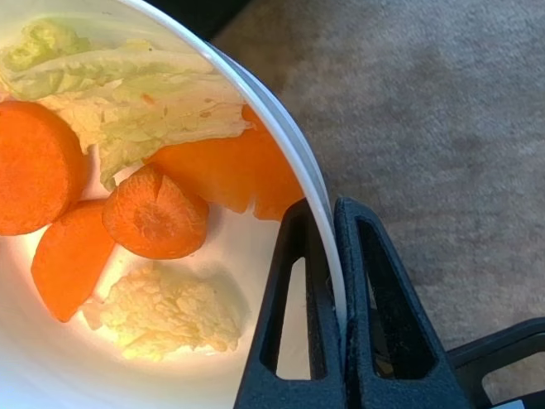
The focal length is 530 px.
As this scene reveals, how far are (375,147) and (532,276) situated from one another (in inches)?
11.47

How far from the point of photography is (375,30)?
705 millimetres

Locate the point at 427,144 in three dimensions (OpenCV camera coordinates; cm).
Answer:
(21.4, -8.1, 73.0)

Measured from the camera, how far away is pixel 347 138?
74.8 centimetres

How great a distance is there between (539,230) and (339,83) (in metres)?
0.35

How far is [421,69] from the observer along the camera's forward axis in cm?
71.1

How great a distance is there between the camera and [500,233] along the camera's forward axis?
737mm

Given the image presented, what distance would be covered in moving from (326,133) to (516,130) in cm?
25.6

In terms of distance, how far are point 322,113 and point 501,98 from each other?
239 mm

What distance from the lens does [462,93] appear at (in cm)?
70.9

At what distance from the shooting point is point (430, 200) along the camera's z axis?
2.448 feet

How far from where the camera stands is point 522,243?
734mm

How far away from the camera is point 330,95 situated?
2.423 ft

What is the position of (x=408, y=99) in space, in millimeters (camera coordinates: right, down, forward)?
(185, -141, 722)

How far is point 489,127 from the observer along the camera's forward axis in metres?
0.71

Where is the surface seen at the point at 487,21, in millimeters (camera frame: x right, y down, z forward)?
(276, -235, 684)
